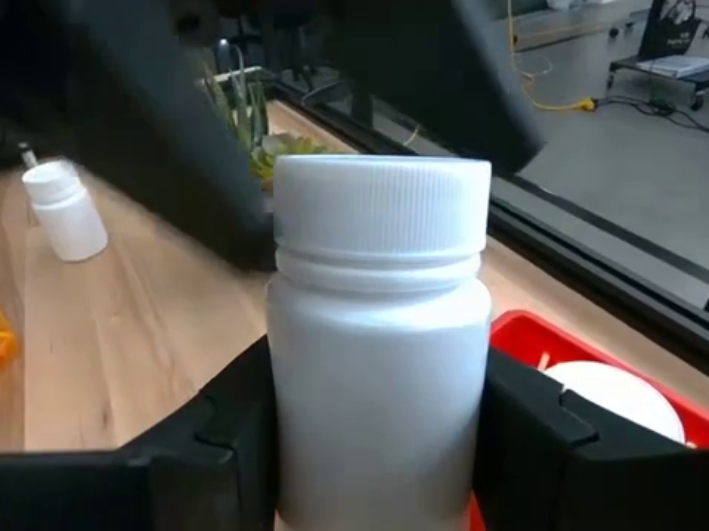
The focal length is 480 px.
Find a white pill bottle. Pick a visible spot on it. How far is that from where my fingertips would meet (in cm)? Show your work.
Where the fingertips would meet: at (376, 346), depth ≈ 10.9 cm
White pill bottle: at (381, 339), depth ≈ 6.8 cm
Ahead = object depth - fingertip depth = 6.8 - 10.9 = -4.1 cm
Right of the fingertips ≈ -0.3 cm
Down from the fingertips ≈ -0.8 cm
Straight-line distance = sqrt(ahead^2 + right^2 + down^2) = sqrt((-4.1)^2 + (-0.3)^2 + (-0.8)^2) = 4.2 cm
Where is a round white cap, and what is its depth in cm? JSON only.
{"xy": [609, 387], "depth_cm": 15.9}
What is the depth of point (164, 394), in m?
0.262
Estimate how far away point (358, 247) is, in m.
0.067
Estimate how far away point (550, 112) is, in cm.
272.3
